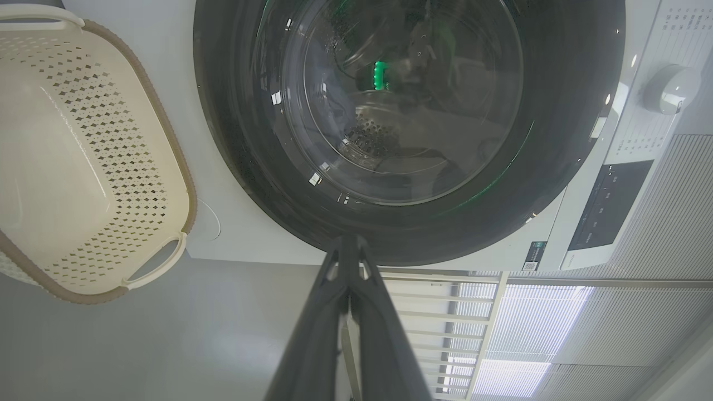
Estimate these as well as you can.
Q: Let me know the depth of the cream basket near column 78, row 162. In cm, please. Write numbers in words.
A: thirty-seven centimetres
Q: Let me know the depth of pixel column 382, row 62. In cm, please. Write numbers in words.
A: thirty-three centimetres
Q: Please give distance of pixel column 375, row 179 from the cream basket near column 78, row 162. In cm, please. Write numbers in words.
A: forty-three centimetres
Q: Give me the range from the camera to pixel column 375, row 179. In cm, please. Write numbers in words.
A: forty centimetres
